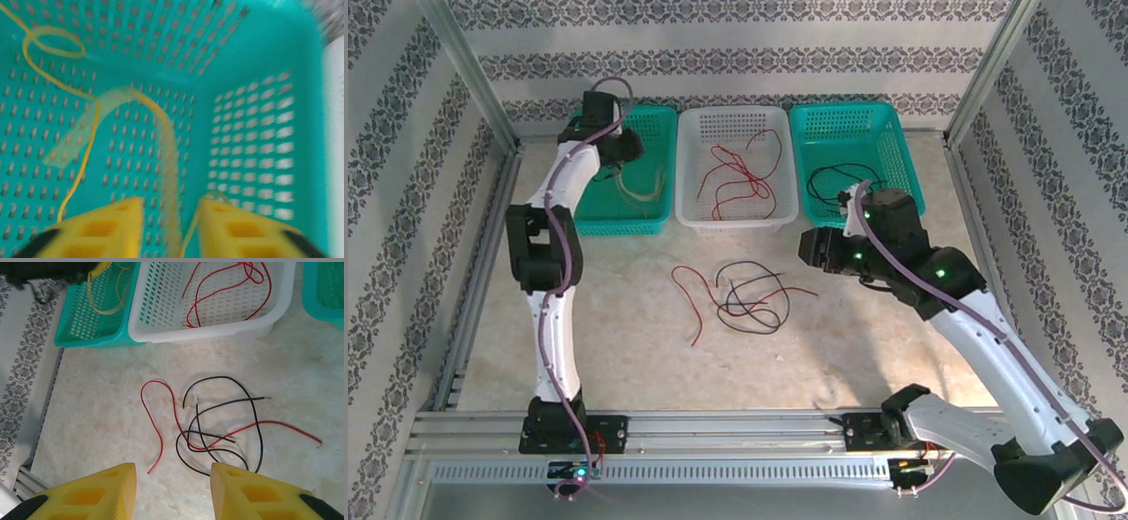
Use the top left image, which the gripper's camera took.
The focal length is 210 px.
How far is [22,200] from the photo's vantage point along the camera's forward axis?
158 mm

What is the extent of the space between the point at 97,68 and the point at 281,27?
0.496 feet

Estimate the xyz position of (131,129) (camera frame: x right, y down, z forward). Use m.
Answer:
(-0.037, 0.001, 0.194)

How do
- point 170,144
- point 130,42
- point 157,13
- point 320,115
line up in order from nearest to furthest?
point 320,115
point 157,13
point 130,42
point 170,144

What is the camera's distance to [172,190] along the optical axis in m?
0.20

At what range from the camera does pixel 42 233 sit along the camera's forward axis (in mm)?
62

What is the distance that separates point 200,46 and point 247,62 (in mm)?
41

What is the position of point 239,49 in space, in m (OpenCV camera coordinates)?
(0.055, -0.065, 0.175)

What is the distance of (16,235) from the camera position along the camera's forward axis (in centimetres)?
15.3

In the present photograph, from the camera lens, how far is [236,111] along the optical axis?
0.611 feet

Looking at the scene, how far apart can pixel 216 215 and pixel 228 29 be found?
0.462 ft

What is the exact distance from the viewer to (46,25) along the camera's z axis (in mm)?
165

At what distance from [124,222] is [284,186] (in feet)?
0.36

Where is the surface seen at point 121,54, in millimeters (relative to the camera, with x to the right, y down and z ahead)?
(-45, -68, 191)

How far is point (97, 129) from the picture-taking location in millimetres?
185

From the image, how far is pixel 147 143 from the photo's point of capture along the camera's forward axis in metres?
0.20

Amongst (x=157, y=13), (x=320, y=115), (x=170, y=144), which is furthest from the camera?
(x=170, y=144)

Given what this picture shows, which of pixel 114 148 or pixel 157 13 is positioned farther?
pixel 114 148

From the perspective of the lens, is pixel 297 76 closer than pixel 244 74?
Yes

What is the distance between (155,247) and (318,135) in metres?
0.15

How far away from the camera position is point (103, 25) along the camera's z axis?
166 millimetres

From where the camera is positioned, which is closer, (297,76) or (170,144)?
(297,76)

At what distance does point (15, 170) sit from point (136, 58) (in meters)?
0.14
